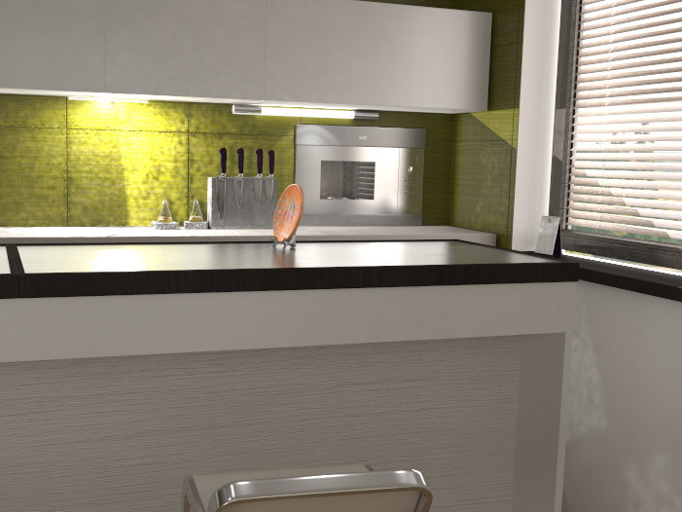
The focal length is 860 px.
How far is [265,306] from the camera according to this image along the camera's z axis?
2078mm

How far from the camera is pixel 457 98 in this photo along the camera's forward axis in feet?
12.7

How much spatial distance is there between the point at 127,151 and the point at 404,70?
49.0 inches

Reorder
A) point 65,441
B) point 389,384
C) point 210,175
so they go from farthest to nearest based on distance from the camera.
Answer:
1. point 210,175
2. point 389,384
3. point 65,441

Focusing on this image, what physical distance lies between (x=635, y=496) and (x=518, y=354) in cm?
91

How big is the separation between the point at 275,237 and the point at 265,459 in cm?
67

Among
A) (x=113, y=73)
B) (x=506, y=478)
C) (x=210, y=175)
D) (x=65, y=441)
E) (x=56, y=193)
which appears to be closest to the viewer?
(x=65, y=441)

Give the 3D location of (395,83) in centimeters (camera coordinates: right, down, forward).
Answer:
(23, -75, 376)

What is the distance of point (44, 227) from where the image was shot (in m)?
3.57

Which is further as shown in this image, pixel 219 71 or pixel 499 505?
pixel 219 71

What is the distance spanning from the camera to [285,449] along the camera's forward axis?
2.37 meters

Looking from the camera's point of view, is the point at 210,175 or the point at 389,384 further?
the point at 210,175

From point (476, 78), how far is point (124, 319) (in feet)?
7.99

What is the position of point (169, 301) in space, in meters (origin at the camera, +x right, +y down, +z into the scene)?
(-0.40, 0.11, 1.99)

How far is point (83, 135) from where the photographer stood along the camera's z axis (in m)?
3.60

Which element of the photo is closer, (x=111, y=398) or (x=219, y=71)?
(x=111, y=398)

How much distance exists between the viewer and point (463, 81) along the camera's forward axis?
12.7ft

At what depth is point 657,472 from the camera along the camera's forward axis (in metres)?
3.03

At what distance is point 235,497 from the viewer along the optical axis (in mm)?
1422

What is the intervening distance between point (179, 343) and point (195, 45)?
176 centimetres

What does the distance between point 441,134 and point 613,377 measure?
1.55 metres

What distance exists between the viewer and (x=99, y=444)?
2.17m

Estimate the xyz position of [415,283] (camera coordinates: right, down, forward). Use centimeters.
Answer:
(19, 7, 222)
